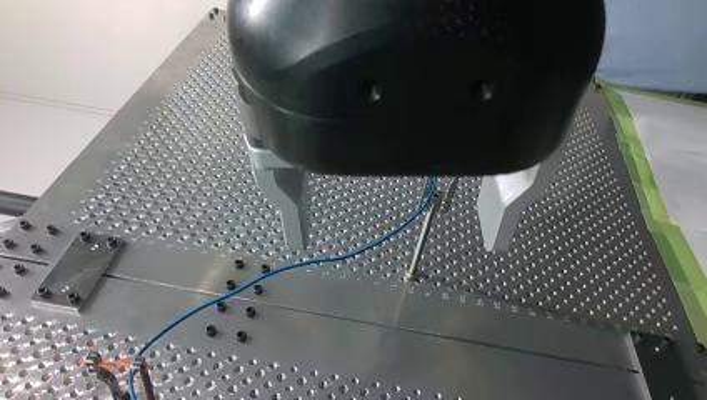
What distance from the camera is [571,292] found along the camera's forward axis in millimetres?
609

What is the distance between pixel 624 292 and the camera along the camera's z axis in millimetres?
621

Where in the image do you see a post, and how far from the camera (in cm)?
(421, 245), 56.1 cm

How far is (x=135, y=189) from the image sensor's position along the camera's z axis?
637 mm

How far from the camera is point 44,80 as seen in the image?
1.814 meters

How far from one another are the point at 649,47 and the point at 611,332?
2.454ft

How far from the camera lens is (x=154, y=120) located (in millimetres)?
749

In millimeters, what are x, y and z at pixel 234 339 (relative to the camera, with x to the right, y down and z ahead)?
(-123, 122, 501)

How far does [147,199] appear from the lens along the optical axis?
2.063ft

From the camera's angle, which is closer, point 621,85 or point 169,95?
point 169,95

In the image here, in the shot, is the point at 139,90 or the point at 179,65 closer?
the point at 139,90

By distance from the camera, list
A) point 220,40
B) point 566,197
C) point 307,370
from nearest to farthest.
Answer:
1. point 307,370
2. point 566,197
3. point 220,40

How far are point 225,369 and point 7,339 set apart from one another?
0.665 ft

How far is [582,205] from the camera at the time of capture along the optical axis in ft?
2.417

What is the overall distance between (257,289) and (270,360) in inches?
3.47

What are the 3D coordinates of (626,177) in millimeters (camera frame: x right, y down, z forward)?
(423, -61, 806)

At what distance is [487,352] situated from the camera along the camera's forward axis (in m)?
0.531

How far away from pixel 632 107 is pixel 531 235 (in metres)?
0.504
